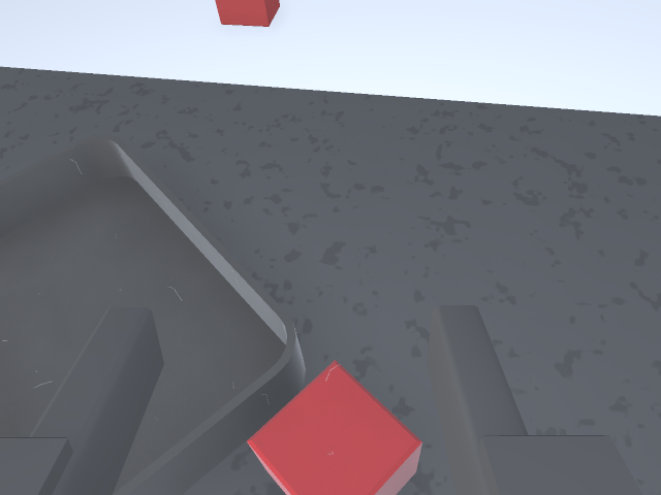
Is the spot at <425, 284> at a shallower depth than the cube at <337, 441>? Return a boolean. false
Checking: how far is the spot at <273, 254> from my camera right now in inches? roughly 10.6 inches
What's the camera's distance to the spot at <259, 20> in inches? roughly 86.3 inches
